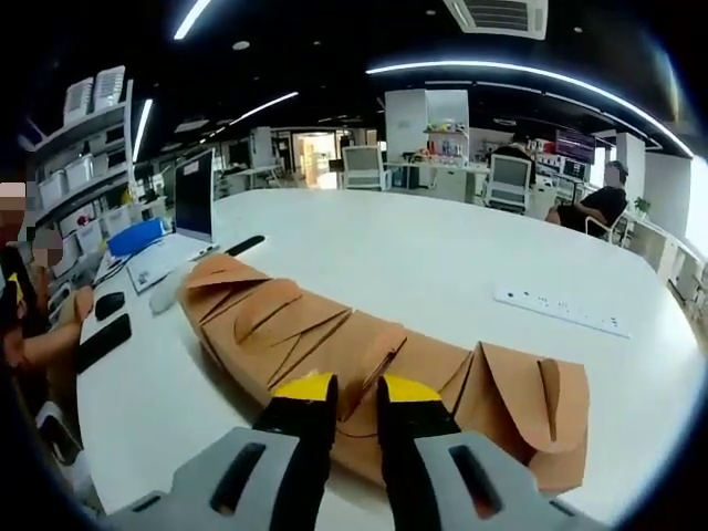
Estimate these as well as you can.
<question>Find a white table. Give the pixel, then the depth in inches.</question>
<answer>(441,254), 17 in</answer>
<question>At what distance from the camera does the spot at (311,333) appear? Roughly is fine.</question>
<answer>6 in</answer>
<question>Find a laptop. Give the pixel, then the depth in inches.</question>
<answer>(198,199), 20 in</answer>
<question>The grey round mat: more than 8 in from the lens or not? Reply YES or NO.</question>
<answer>No grey round mat in view, so I can't say.</answer>
